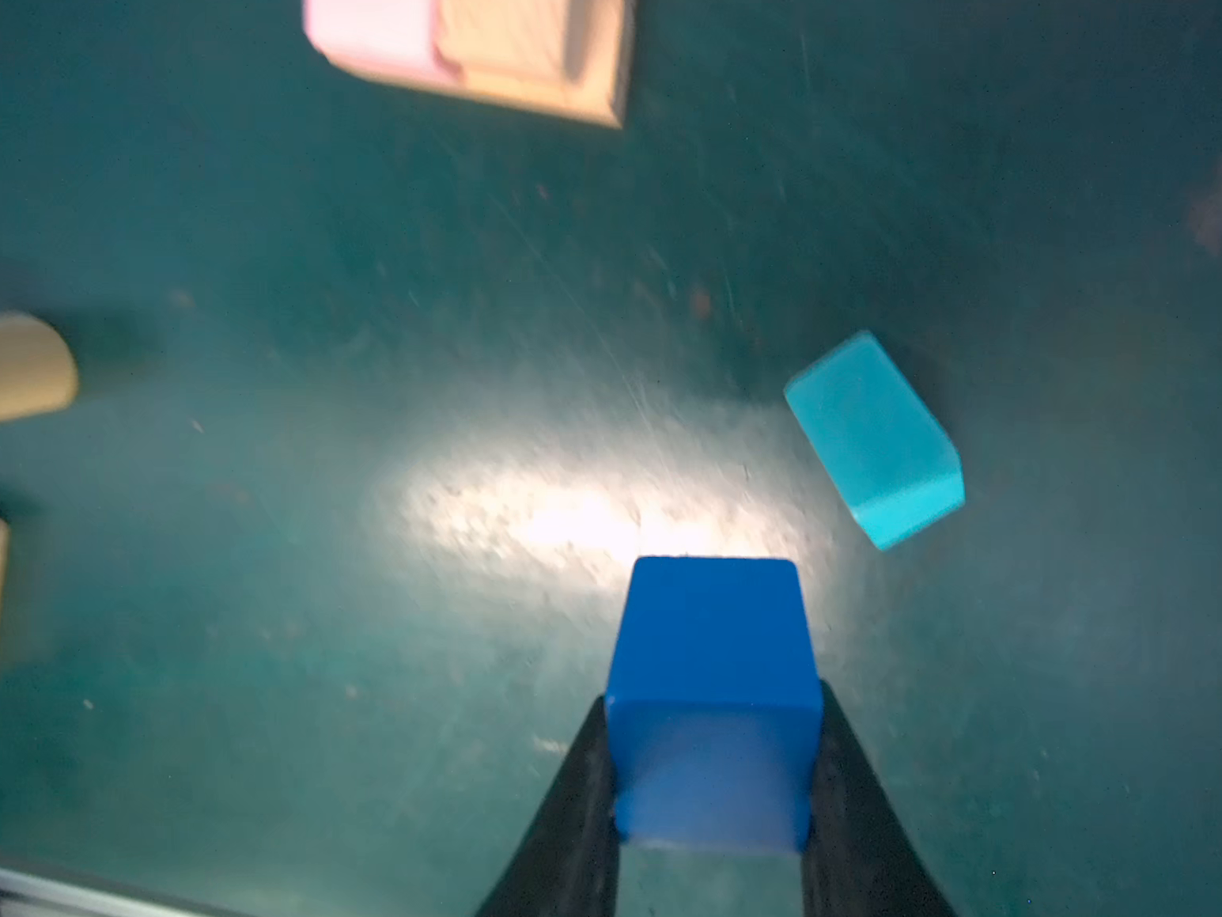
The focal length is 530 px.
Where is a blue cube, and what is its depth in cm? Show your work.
Location: (714, 691)
Opposite edges: (605, 702), (821, 707)
Size in the image = √((821 - 605)² + (707 - 702)²) = 216 px
True size ≈ 2.9 cm
Distance from the camera = focal length · true size / size in the image = 530 · 2.9 / 216 = 7.1 cm
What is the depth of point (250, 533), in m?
0.19
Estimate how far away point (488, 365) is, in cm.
16.5
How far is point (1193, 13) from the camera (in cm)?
12.8
